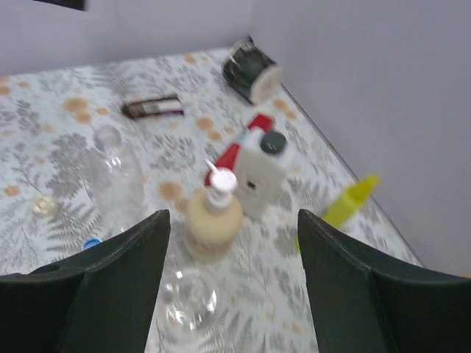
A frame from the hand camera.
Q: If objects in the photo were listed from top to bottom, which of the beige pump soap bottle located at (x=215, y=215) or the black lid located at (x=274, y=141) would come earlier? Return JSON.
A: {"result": "the black lid"}
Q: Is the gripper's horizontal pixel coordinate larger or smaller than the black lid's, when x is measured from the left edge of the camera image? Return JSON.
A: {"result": "smaller"}
